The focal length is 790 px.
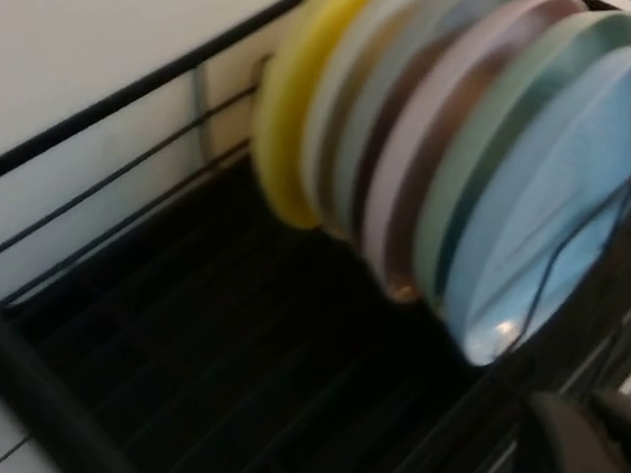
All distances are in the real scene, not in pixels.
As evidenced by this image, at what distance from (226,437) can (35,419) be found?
4.63 inches

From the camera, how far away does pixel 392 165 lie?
0.401m

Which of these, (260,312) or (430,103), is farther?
(260,312)

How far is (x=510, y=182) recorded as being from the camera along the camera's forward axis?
0.379 metres

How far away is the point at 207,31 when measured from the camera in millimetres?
528

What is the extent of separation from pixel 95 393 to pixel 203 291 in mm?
105

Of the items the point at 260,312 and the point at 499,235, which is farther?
the point at 260,312

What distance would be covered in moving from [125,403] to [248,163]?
0.791 feet

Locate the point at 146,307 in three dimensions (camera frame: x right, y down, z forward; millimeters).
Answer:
(-118, 49, 544)

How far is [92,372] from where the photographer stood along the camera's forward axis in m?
0.507

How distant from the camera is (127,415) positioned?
0.486m

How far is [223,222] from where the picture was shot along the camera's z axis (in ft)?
1.983

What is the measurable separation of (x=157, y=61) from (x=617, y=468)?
461 mm

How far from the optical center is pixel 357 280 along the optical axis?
570mm

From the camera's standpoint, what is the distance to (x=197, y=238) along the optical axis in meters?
0.592

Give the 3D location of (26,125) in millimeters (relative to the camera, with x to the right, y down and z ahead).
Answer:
(-168, -65, 457)

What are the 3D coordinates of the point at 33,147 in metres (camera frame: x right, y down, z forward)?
(-0.169, -0.053, 0.468)

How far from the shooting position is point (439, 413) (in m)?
0.498

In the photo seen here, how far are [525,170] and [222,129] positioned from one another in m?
0.287

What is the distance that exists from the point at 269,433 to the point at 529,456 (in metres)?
0.389
